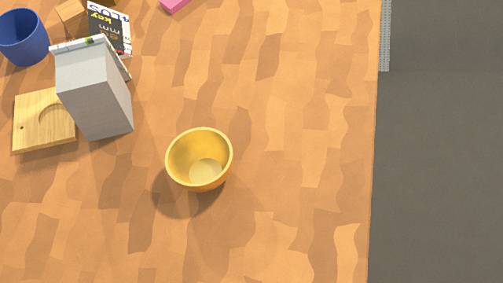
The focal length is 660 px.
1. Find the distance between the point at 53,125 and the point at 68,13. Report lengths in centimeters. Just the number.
18.2
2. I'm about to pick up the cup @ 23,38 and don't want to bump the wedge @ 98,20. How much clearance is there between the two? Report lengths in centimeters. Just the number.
7.2
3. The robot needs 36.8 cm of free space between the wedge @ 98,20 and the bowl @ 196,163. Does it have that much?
No.
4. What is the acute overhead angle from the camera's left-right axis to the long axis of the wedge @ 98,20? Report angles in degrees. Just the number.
80
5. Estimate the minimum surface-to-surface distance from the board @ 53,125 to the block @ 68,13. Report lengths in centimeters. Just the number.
9.6
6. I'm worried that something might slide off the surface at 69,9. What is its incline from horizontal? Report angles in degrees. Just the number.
0
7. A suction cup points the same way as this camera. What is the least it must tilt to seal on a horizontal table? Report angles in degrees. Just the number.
34
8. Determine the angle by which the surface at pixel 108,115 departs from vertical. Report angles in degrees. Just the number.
0
